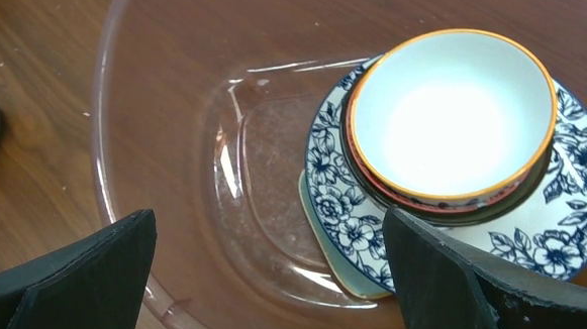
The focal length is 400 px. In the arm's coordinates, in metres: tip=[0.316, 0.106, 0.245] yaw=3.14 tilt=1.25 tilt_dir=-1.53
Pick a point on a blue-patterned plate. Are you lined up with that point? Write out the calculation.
Blue-patterned plate: at (539, 236)
Where the gripper would land if lowered vertically: (301, 280)
Offset right in the image ~ 0.173 m
Offset up in the image ~ 0.019 m
Image right, in the arm's axes = (cos(yaw), sin(yaw)) = (cos(3.14), sin(3.14)) = (-1.000, 0.002)
Image up, in the arm's axes = (-sin(yaw), cos(yaw)) = (-0.002, -1.000)
Move = offset right * image right + offset up * image up = 0.173 * (-1.000, 0.002) + 0.019 * (-0.002, -1.000) = (-0.173, -0.019) m
Goal = tip + move = (0.316, 0.106) + (-0.173, -0.019) = (0.143, 0.087) m
Distance to move = sqrt((-0.173)**2 + (-0.019)**2) = 0.174 m
Lined up (within 0.02 m)? 0.174 >= 0.02, so no
